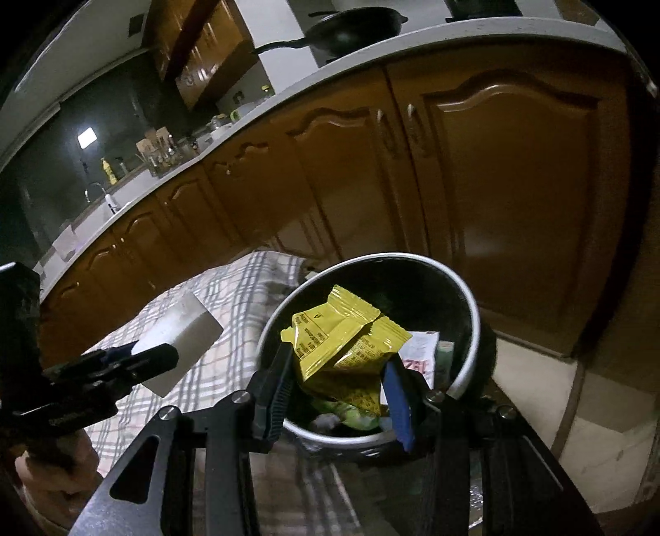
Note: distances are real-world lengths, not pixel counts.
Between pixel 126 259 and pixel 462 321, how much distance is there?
1.660 meters

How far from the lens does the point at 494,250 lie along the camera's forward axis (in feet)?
1.568

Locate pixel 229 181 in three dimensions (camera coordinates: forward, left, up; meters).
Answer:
(1.191, 0.559, 0.542)

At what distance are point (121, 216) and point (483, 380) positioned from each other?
5.567 feet

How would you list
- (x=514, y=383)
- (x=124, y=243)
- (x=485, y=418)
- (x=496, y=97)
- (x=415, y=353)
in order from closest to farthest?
(x=485, y=418)
(x=415, y=353)
(x=496, y=97)
(x=514, y=383)
(x=124, y=243)

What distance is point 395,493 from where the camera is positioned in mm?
164

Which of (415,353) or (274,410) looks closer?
(274,410)

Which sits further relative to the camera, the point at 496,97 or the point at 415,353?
the point at 496,97

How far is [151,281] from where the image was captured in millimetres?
1281

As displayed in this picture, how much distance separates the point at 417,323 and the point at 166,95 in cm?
255.5

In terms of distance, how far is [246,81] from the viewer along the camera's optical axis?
1.303 metres

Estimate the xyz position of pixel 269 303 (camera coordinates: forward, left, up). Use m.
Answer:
(0.344, 0.092, -0.028)

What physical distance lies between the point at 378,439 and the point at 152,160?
2.066 meters

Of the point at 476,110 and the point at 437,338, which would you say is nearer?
the point at 437,338

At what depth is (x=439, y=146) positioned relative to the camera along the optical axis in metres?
0.411

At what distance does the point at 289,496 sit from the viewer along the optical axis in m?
0.139

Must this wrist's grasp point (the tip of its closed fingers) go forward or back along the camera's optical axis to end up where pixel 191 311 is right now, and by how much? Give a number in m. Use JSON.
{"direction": "forward", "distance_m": 0.039}

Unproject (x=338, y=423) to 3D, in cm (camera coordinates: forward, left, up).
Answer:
(21.6, -0.2, -13.3)

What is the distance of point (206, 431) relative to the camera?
2.41 inches

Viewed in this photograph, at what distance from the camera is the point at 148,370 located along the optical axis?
0.126m

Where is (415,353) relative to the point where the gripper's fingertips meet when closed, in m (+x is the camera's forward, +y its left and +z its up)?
(0.097, -0.074, -0.029)

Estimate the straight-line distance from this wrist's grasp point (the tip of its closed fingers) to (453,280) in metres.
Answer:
0.136

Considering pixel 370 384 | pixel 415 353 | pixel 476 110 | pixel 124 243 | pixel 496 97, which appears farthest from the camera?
pixel 124 243

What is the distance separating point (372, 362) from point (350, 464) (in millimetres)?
158

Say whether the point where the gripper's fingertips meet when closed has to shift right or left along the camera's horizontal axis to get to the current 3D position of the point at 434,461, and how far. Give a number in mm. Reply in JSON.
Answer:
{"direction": "right", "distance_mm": 24}

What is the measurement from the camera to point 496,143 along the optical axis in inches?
12.80

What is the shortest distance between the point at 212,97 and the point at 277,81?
1.120m
